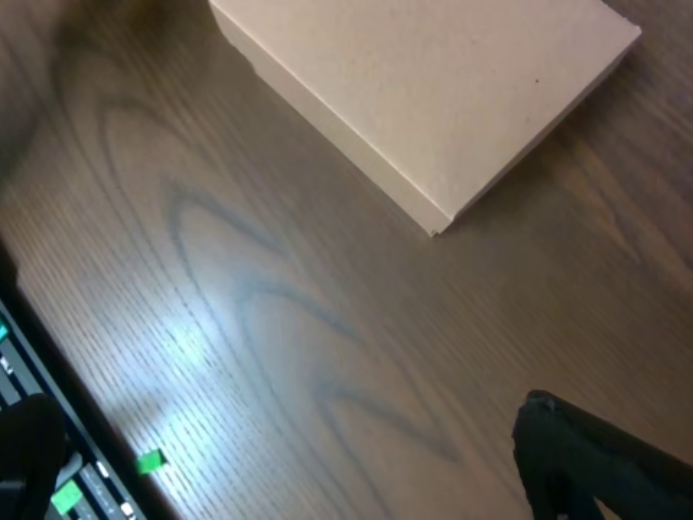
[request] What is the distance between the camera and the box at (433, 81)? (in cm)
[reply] 25.0 cm
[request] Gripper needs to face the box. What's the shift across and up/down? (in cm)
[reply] right 8.0 cm, up 5.3 cm
